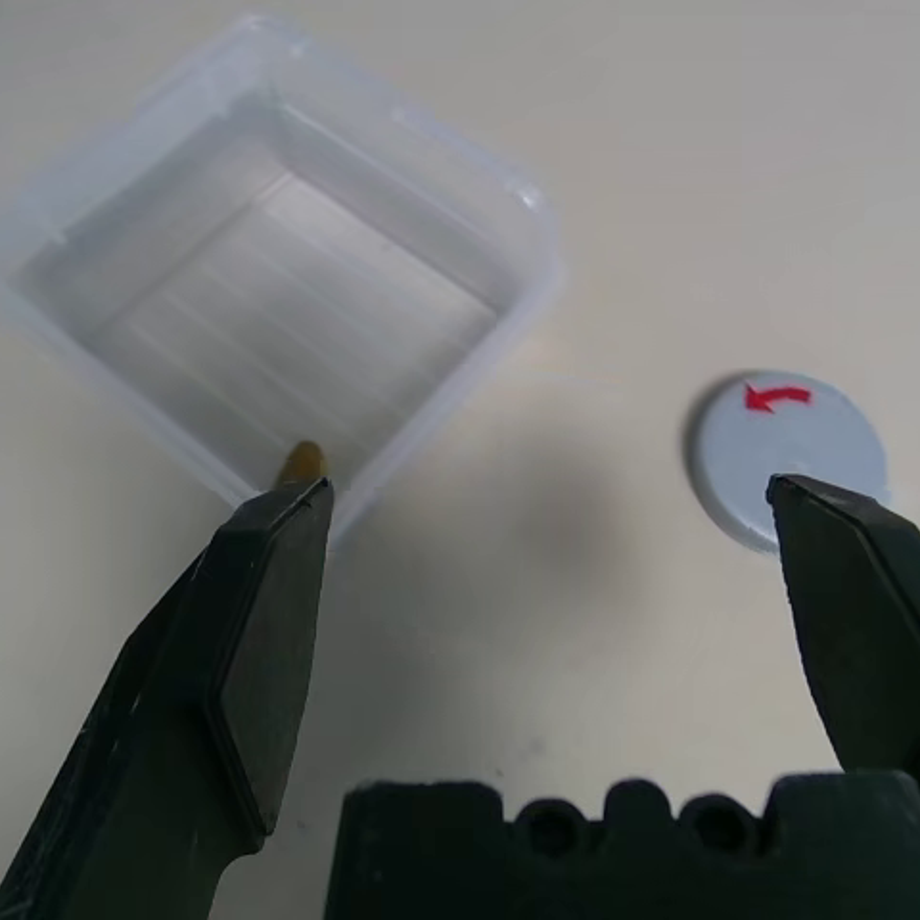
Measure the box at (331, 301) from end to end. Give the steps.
Actual size ≈ 10.7 cm
Endpoints: (127, 125), (451, 404)
Size in pixels = √((451 - 127)² + (404 - 125)²) = 428 px
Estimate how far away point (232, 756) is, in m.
0.079
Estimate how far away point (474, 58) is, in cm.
26.0
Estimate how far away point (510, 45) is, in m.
0.263
